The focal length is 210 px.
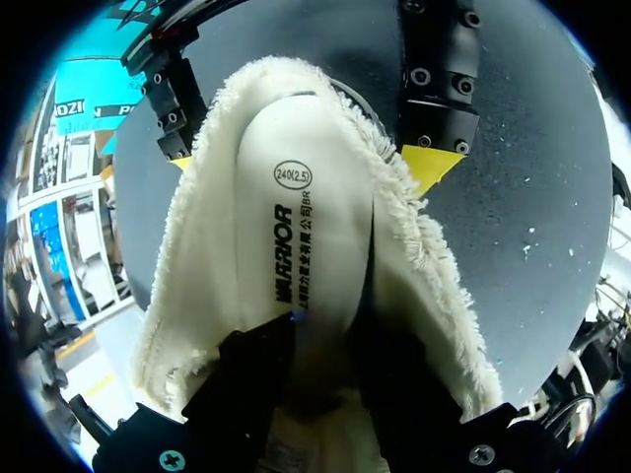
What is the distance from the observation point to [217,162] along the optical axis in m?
0.073

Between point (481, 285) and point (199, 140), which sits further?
point (481, 285)

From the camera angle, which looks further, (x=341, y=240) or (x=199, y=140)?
(x=341, y=240)

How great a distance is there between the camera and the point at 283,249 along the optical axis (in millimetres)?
97

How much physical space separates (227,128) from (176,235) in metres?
0.045

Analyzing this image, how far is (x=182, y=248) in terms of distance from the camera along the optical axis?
0.211 feet

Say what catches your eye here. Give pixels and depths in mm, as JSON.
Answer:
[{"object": "insole", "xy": [307, 227], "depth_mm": 91}]

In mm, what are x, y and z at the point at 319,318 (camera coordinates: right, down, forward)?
(-3, 38, 102)

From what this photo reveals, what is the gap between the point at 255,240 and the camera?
0.099 meters

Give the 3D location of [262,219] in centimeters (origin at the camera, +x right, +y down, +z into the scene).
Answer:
(-3.0, -1.2, 9.5)

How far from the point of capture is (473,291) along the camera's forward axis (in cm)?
8.7

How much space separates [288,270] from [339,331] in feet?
0.134

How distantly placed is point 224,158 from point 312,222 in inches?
1.98

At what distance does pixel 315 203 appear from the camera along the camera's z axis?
0.088m

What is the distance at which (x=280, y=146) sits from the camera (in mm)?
83

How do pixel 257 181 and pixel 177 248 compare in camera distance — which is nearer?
pixel 177 248

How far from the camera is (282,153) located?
3.32 inches

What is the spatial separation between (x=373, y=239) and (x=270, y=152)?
59mm
